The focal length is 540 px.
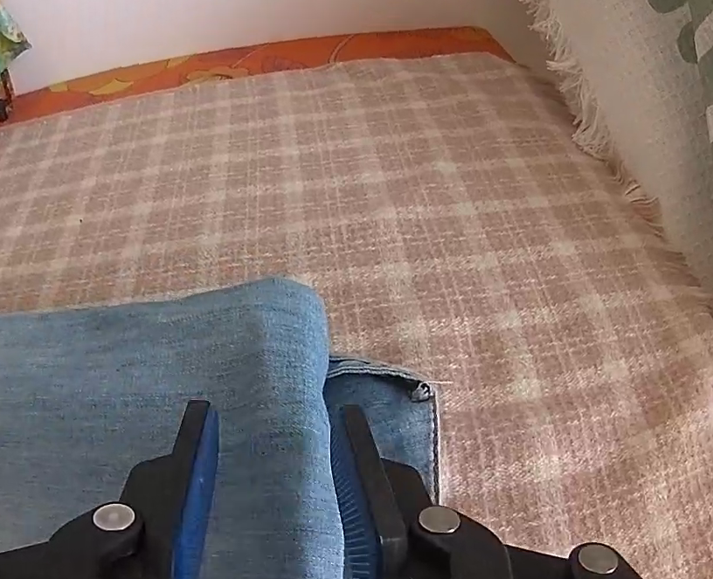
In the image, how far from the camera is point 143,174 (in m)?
0.345

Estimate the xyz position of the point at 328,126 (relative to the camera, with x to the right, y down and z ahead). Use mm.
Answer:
(-18, -116, 373)

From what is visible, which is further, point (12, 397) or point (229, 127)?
point (229, 127)

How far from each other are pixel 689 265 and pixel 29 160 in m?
0.484

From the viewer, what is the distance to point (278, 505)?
0.149m

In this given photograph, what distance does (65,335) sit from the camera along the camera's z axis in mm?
200

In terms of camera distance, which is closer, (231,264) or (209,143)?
(231,264)

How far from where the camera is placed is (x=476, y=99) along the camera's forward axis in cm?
38.7

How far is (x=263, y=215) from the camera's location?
0.311 meters

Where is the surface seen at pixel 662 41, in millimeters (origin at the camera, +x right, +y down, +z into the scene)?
(214, -160, 292)

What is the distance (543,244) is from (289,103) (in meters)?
0.222

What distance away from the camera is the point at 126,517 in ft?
0.235

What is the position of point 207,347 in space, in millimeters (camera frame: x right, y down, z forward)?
(-53, 21, 188)

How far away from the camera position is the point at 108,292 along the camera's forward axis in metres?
0.273

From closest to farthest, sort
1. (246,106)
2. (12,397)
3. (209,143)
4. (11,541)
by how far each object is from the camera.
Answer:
1. (11,541)
2. (12,397)
3. (209,143)
4. (246,106)

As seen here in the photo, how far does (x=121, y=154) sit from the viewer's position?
364 millimetres

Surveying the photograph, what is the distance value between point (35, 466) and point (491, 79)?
1.366 feet

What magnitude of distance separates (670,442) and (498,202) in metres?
0.170

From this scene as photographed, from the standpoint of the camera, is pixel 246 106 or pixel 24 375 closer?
pixel 24 375

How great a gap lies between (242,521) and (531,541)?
0.112 metres

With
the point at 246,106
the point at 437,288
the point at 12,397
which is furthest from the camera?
the point at 246,106

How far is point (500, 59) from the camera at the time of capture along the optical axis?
43.1 cm

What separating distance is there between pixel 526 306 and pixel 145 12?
434mm
